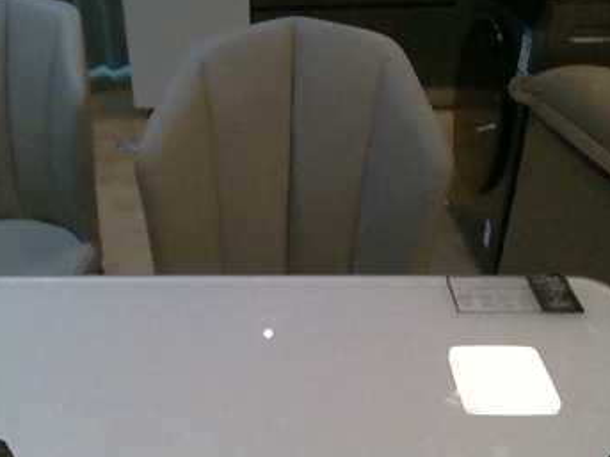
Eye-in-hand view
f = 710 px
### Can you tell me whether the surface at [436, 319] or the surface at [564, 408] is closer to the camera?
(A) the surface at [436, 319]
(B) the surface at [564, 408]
(B)

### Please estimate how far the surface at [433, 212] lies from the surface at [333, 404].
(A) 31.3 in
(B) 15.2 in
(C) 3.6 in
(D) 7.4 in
(B)

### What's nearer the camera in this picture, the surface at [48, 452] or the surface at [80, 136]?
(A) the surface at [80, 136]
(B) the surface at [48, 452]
(B)

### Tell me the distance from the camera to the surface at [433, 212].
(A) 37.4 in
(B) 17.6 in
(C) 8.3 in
(A)

